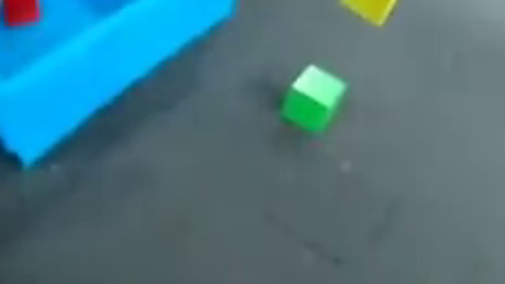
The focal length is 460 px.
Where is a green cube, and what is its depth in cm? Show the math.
Location: (318, 92)
Edges: (301, 124), (326, 73)
Size in pixels = √((326 - 301)² + (124 - 73)²) = 57 px
Physical size ≈ 4.0 cm
Depth = focal length · physical size / size in pixels = 460 · 4.0 / 57 = 32.3 cm
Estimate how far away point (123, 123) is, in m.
0.293
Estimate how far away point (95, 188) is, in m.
0.258
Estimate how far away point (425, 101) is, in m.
0.371
